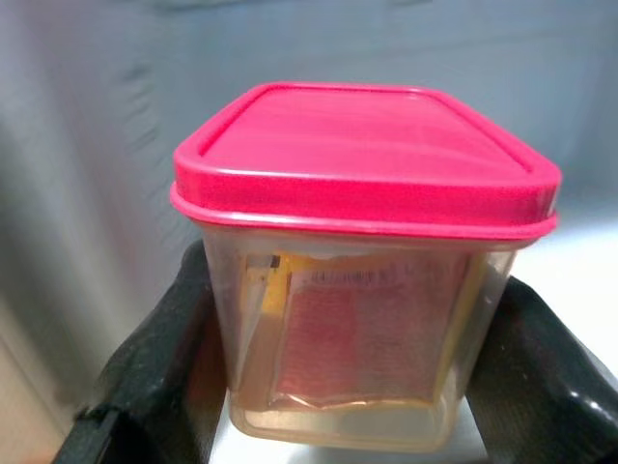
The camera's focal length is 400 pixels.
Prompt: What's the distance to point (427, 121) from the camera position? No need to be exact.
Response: Approximately 9 centimeters.

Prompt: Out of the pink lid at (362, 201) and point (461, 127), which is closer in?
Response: Looks like the pink lid at (362, 201).

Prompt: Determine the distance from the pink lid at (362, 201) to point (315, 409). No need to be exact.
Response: Estimated: 6 centimeters.

